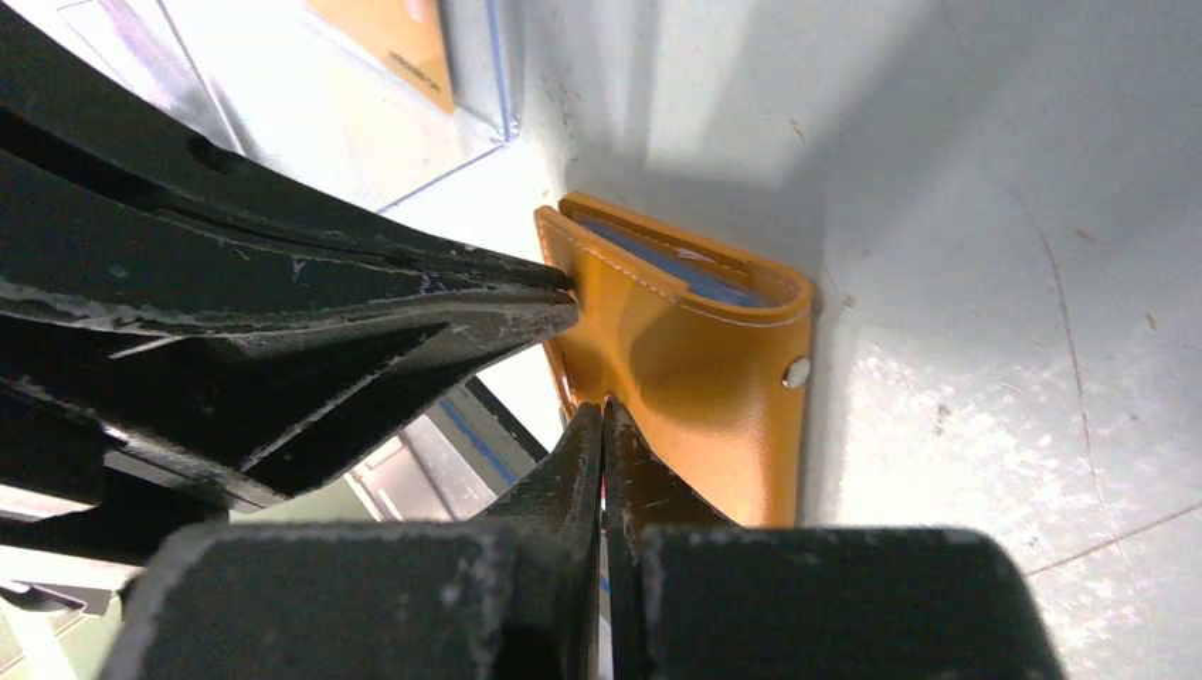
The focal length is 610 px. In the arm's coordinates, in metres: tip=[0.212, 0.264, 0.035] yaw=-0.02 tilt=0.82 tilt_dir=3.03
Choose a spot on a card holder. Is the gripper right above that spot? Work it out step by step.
Card holder: pixel (686, 343)
Going straight down, the gripper lands at: (673, 360)
Error right in the image ≈ 0.015 m
Error up in the image ≈ 0.030 m
Image right, in the arm's axes = (cos(yaw), sin(yaw)) = (cos(-0.02), sin(-0.02)) = (1.000, -0.020)
Image up, in the arm's axes = (-sin(yaw), cos(yaw)) = (0.020, 1.000)
Move = error right × image right + error up × image up = 0.015 × (1.000, -0.020) + 0.030 × (0.020, 1.000) = (0.016, 0.030) m
Target = tip + move = (0.212, 0.264) + (0.016, 0.030) = (0.228, 0.294) m
Distance to move = √(0.016² + 0.030²) = 0.034 m
Lined up (within 0.02 m)? 0.034 ≥ 0.02, so no
